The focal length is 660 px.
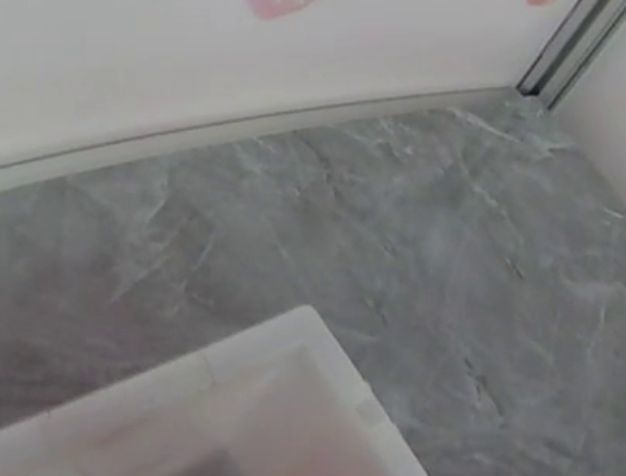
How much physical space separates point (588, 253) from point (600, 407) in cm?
11.8

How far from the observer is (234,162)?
1.052ft

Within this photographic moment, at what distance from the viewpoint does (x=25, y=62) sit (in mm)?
247

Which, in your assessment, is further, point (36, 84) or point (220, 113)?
point (220, 113)

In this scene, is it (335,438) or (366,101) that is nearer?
(335,438)

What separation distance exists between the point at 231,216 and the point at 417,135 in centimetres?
15.4

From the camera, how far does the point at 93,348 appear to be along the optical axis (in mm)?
232

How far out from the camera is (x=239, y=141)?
332 mm

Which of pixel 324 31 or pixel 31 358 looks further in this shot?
pixel 324 31

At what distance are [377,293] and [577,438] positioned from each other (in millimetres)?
129

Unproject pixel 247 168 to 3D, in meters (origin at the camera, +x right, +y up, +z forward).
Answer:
(-0.033, 0.035, 0.322)

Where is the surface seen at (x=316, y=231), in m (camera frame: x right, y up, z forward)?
(0.002, 0.003, 0.314)

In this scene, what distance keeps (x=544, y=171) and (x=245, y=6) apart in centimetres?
24.9

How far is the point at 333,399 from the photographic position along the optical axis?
0.17 metres

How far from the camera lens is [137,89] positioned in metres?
0.30

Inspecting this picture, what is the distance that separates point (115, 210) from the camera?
0.28m

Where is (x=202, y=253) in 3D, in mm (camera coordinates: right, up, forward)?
(-48, -7, 279)

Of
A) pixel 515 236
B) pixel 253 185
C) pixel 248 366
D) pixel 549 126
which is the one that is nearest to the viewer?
pixel 248 366

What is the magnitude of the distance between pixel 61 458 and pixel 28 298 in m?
0.11

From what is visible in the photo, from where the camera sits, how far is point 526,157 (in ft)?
1.44

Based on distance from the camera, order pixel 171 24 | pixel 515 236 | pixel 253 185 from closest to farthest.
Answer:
1. pixel 171 24
2. pixel 253 185
3. pixel 515 236

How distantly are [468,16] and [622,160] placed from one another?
0.20 meters

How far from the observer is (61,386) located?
0.22 meters
